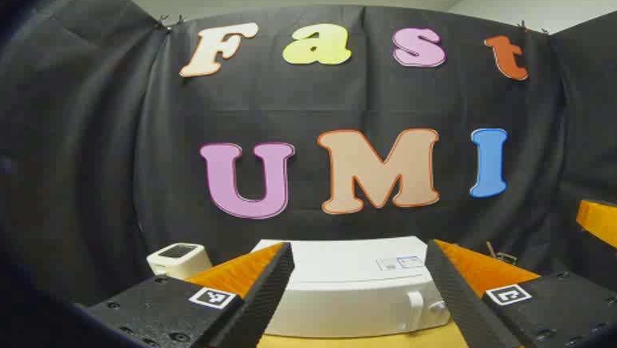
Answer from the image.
point (228, 161) depth (from camera) (inches): 26.1
depth at point (311, 211) (inches): 25.3
point (362, 81) camera distance (inches): 23.5
depth of point (508, 38) (inches): 20.1
point (312, 104) distance from viewpoint (inches): 24.5
